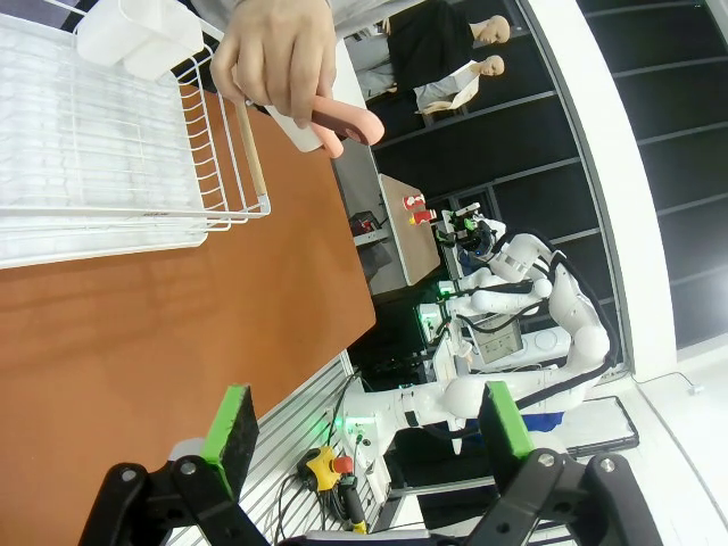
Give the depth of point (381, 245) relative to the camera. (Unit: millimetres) Around 2422 mm.
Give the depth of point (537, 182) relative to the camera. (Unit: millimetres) Around 4313 mm.
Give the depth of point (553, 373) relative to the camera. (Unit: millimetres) Around 888 mm.
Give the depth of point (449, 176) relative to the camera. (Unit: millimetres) Around 4618 mm.
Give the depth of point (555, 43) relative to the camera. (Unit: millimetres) Around 3829 mm.
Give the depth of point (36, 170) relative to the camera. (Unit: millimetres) Around 343 mm.
